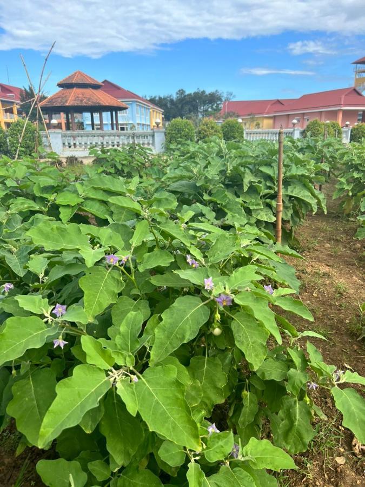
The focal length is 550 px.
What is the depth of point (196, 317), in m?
3.987
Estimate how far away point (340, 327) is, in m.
4.569
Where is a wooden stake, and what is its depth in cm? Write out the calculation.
Location: (280, 185)
Edge pixels: (278, 242), (281, 127)
Size in pixels = √((281 - 278)² + (242 - 127)²) = 115 px
Actual size ≈ 100.0 cm
Distance = focal length · actual size / size in pixels = 550 · 100.0 / 115 = 478.3 cm
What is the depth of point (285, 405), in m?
4.089
